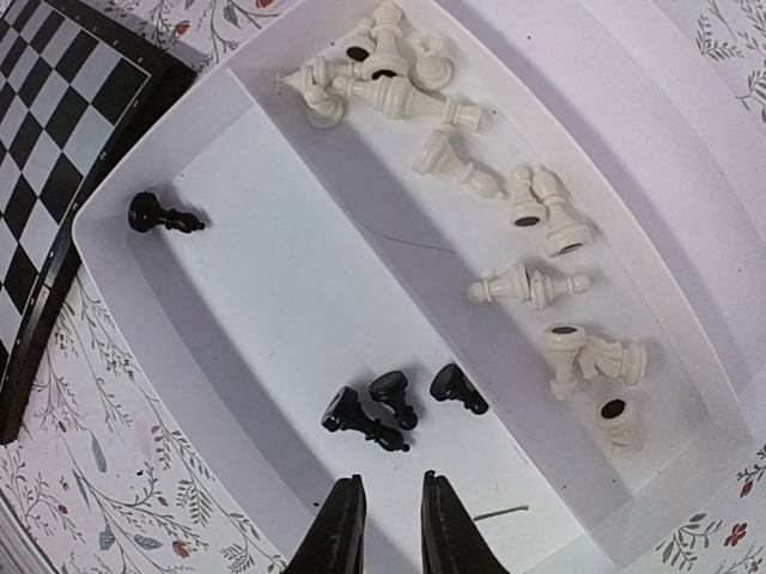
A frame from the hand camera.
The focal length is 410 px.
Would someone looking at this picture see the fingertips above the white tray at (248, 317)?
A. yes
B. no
B.
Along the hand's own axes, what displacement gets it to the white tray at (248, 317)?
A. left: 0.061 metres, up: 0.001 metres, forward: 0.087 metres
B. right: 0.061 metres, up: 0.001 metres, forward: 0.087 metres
A.
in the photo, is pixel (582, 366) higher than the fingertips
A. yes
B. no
A.
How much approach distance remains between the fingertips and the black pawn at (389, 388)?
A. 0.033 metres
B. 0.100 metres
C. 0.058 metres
C.
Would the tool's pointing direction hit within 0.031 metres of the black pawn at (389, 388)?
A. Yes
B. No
A.
